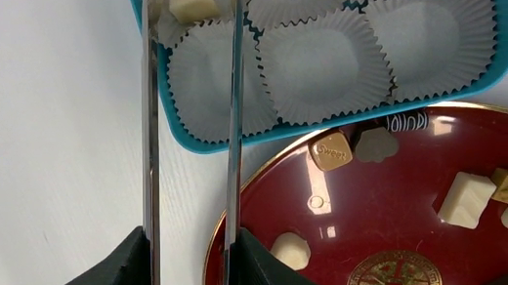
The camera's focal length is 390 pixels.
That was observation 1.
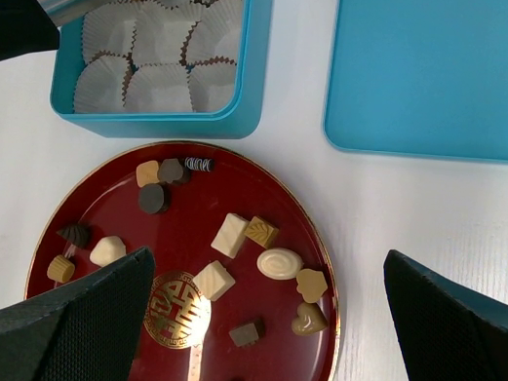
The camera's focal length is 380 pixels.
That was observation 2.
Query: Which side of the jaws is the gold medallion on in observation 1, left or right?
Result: right
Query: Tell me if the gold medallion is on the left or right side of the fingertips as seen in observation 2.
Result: left
